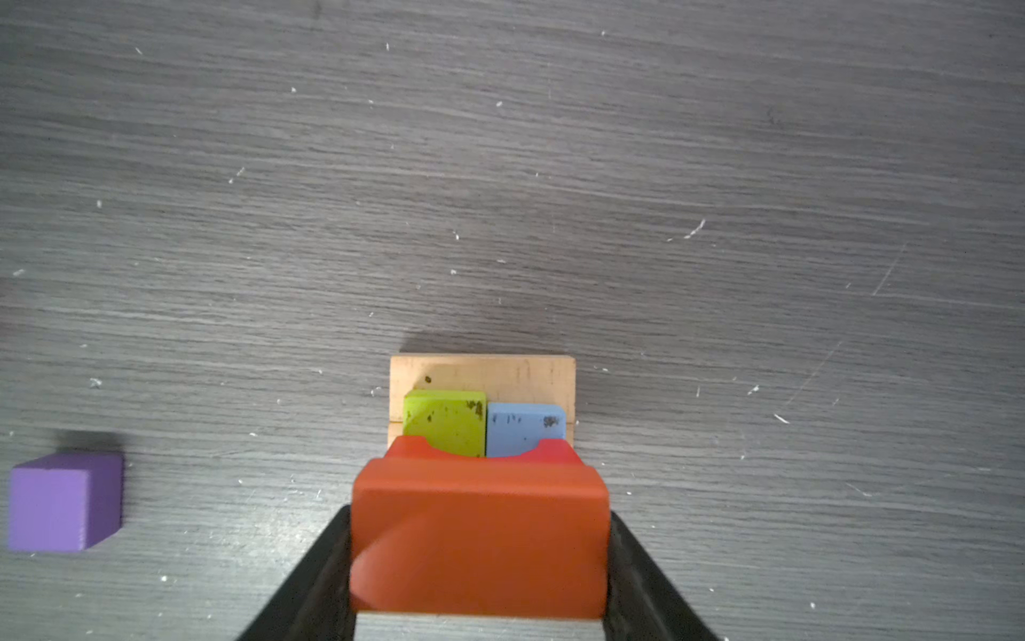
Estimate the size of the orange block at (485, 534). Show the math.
Physical span ≈ 5.8 cm
Edges: (351, 529), (607, 540)
Span in the image = √((607 - 351)² + (540 - 529)²) = 256 px
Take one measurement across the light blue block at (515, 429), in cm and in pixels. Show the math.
Physical span ≈ 2.8 cm
Edges: (487, 429), (565, 429)
Span in the image = 565 - 487 = 78 px
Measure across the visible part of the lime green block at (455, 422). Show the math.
Physical span ≈ 3.0 cm
Edges: (403, 421), (486, 424)
Span in the image = √((486 - 403)² + (424 - 421)²) = 83 px
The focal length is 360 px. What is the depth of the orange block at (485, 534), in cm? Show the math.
Distance from the camera = focal length × physical span / span in the image = 360 × 5.8 / 256 = 8.2 cm
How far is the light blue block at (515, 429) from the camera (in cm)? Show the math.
Distance from the camera = focal length × physical span / span in the image = 360 × 2.8 / 78 = 12.9 cm
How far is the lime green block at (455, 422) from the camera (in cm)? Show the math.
Distance from the camera = focal length × physical span / span in the image = 360 × 3.0 / 83 = 13.0 cm
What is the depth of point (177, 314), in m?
0.154
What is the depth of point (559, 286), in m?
0.157
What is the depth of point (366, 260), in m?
0.156
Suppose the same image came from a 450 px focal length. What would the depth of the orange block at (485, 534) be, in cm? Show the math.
Distance from the camera = focal length × physical span / span in the image = 450 × 5.8 / 256 = 10.2 cm
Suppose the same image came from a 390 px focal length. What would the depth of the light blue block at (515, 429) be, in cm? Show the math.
Distance from the camera = focal length × physical span / span in the image = 390 × 2.8 / 78 = 14.0 cm
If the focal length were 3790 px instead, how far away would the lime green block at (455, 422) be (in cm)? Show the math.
Distance from the camera = focal length × physical span / span in the image = 3790 × 3.0 / 83 = 137.0 cm
